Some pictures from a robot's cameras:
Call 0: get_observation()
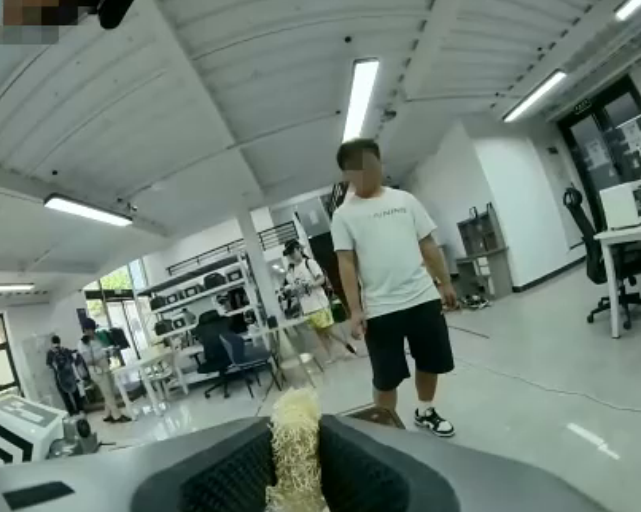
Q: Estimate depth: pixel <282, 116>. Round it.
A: 2.6 m
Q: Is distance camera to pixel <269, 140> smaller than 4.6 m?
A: Yes
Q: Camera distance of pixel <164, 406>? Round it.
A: 2.6 m
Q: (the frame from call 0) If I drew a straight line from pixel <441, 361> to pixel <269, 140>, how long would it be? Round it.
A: 3.0 m
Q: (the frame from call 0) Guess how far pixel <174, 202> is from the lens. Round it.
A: 3.3 m
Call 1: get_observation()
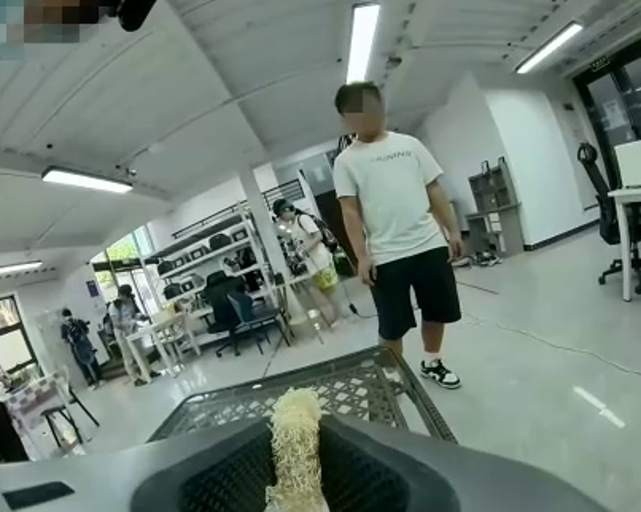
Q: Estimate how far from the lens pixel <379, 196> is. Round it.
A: 1.1 m
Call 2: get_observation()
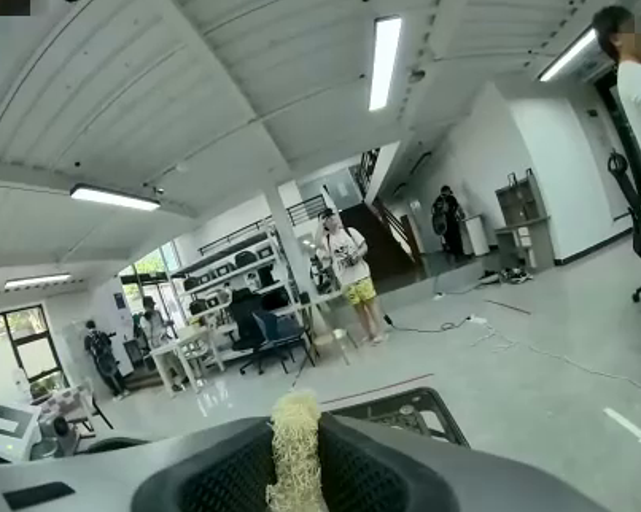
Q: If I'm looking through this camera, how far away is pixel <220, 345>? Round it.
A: 3.7 m
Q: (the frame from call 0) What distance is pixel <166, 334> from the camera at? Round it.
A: 3.3 m
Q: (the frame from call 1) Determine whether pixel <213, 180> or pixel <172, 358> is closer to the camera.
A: Pixel <172, 358>
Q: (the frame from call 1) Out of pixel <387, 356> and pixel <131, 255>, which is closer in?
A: Pixel <387, 356>
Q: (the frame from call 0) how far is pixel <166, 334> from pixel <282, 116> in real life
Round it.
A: 3.6 m
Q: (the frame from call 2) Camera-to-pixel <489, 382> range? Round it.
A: 1.2 m
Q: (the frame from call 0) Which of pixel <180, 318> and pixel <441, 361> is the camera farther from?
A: Pixel <180, 318>
